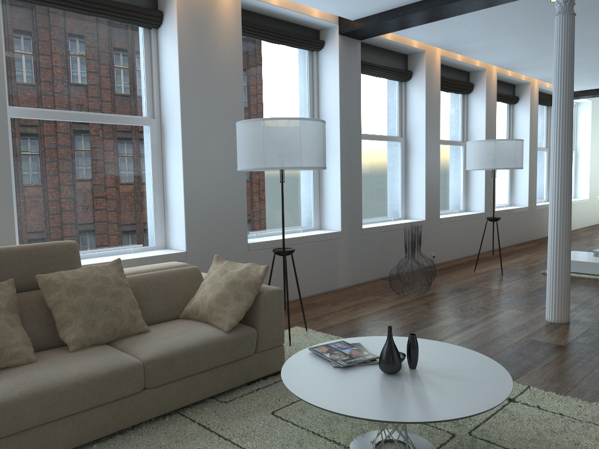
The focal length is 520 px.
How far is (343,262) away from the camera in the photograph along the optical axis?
19.9 ft

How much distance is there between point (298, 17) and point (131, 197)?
8.67 ft

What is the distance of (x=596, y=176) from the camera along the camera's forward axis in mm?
12855

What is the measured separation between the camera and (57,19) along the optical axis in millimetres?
4034

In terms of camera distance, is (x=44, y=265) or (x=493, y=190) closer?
(x=44, y=265)

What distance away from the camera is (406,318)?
186 inches

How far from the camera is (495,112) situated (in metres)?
8.71

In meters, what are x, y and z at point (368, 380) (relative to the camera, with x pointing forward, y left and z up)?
(2.25, -0.30, -0.68)

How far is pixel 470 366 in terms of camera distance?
2.40 metres

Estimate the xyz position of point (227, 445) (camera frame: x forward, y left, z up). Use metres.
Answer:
(2.48, 0.34, -1.06)

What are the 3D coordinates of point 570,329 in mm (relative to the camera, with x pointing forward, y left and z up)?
(4299, -2242, -870)

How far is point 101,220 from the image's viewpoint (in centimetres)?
432

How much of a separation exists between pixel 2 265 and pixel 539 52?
23.6ft

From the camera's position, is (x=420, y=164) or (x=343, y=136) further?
(x=420, y=164)

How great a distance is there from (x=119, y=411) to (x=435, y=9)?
4.44 metres

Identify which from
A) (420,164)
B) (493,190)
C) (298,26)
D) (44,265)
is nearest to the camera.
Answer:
(44,265)

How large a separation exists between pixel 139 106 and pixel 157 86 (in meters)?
0.25

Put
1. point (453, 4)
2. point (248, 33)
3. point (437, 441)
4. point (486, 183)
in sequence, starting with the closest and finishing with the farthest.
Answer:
point (437, 441)
point (453, 4)
point (248, 33)
point (486, 183)

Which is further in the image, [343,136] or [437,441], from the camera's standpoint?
[343,136]

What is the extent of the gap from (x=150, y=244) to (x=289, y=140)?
1.76 metres

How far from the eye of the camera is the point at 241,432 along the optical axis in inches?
103

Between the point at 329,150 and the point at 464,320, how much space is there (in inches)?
97.7

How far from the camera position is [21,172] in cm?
387
